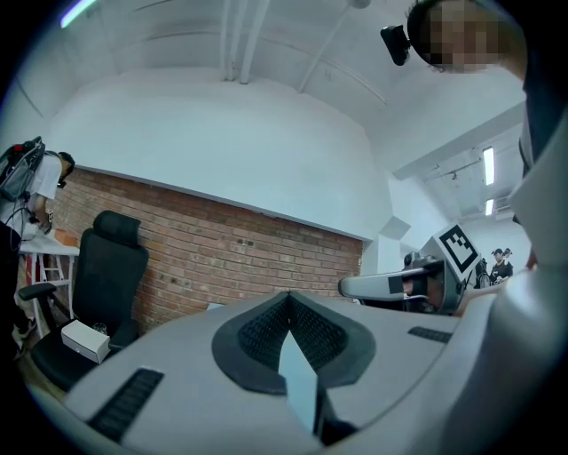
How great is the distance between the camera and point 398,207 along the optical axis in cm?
103.4

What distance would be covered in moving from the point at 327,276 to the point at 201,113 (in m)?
1.747

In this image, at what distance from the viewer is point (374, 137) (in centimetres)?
139.8

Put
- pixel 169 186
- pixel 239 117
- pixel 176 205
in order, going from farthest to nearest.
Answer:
1. pixel 239 117
2. pixel 176 205
3. pixel 169 186

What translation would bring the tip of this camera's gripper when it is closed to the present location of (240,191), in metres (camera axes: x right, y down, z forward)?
(-0.293, -0.278, 0.703)

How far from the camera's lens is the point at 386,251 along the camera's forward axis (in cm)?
108.6

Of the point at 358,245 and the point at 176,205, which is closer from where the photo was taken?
the point at 176,205

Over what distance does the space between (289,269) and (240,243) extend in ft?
1.317

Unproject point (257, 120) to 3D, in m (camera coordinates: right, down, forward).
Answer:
(-0.239, -0.909, 0.955)

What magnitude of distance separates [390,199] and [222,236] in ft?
4.676

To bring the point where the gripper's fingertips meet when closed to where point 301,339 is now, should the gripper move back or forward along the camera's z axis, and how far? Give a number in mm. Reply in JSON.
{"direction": "back", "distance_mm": 22}

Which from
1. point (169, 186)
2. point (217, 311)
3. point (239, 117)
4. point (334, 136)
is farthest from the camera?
point (334, 136)

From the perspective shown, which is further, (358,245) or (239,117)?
(358,245)

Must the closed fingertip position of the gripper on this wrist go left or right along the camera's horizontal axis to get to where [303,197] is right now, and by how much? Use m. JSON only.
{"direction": "right", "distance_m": 0.117}

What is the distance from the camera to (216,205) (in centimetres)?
87.5

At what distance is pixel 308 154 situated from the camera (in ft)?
3.438

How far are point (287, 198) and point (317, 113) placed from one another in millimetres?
1190

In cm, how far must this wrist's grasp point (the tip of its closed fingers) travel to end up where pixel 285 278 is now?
89.6

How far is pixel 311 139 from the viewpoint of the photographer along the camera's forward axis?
110.3 centimetres

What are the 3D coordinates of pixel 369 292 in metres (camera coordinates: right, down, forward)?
(0.098, 0.078, 0.133)

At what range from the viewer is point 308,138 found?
1.090 metres

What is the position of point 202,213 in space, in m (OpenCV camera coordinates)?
(-0.571, -0.090, 0.834)

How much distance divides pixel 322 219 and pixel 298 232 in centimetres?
21.0

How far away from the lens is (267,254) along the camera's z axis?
93.7cm

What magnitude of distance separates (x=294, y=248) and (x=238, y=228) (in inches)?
17.18

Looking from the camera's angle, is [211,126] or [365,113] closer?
[211,126]

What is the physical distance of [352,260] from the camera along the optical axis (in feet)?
3.883
